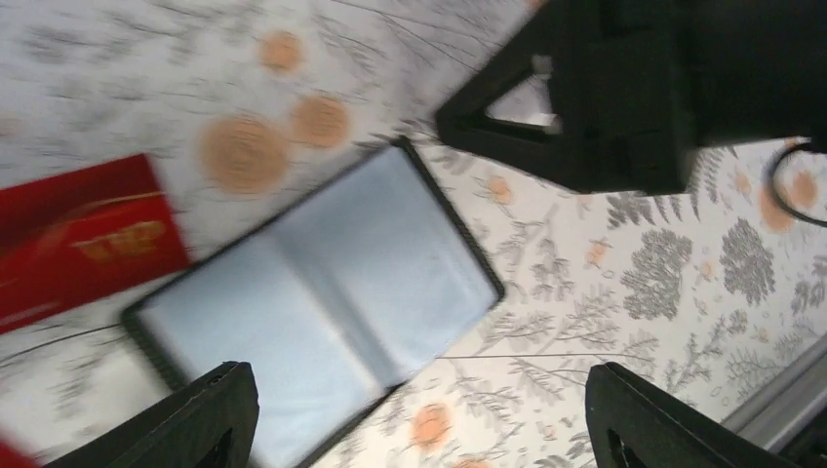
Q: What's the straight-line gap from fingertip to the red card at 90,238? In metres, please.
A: The fingertips are 0.161 m from the red card at 90,238.
